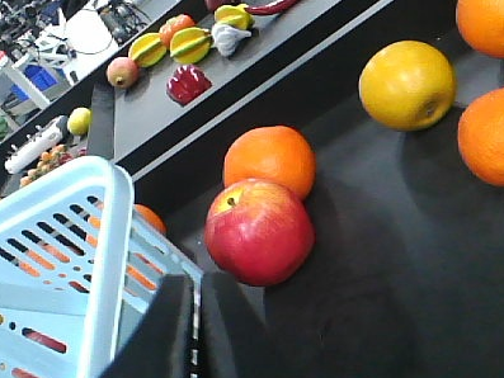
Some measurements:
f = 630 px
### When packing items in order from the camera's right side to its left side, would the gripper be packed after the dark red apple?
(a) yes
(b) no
a

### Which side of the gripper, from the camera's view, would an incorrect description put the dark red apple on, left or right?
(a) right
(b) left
b

